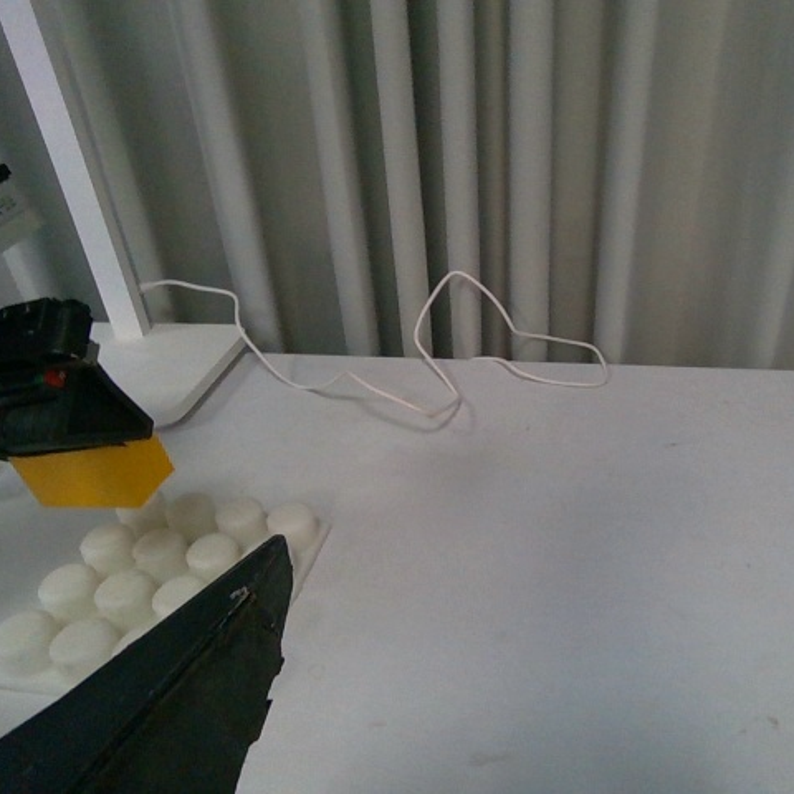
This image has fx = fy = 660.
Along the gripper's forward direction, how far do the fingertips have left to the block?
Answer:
Projected onto the approach axis, the distance from the fingertips to the block comes to 6.6 inches.
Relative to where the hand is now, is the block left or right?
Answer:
To reach the block, the hand has to go left.
